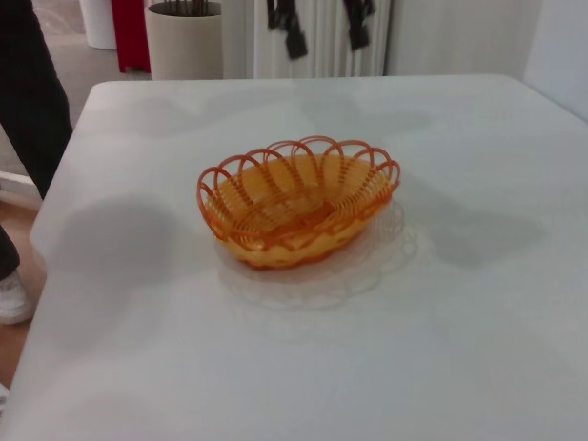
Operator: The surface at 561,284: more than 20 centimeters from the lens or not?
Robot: yes
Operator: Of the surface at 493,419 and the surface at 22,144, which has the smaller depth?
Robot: the surface at 493,419
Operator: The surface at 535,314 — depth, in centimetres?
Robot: approximately 38.1 centimeters
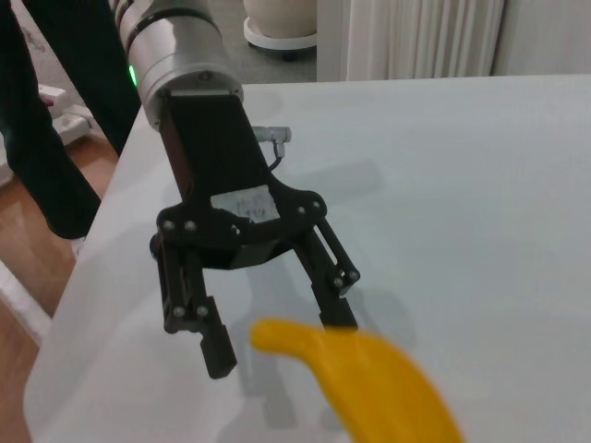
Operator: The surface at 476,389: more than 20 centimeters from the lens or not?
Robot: yes
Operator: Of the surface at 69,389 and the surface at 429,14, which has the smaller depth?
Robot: the surface at 69,389
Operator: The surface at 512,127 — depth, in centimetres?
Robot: approximately 53.7 centimeters
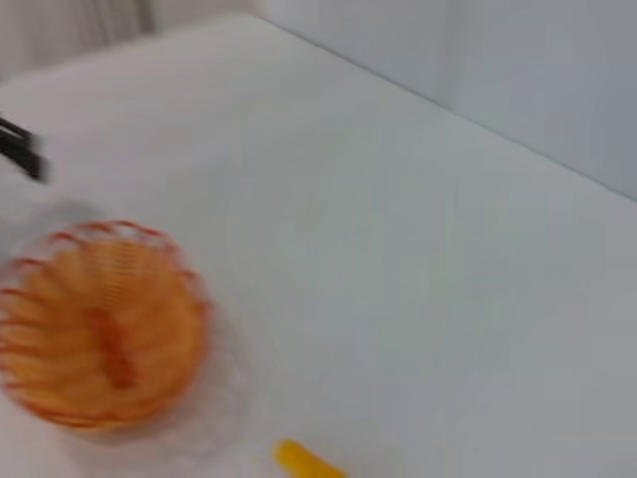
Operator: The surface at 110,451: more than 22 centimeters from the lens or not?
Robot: yes
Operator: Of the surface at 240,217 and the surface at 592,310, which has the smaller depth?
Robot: the surface at 592,310
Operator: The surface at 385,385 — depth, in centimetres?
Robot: approximately 36.5 centimeters
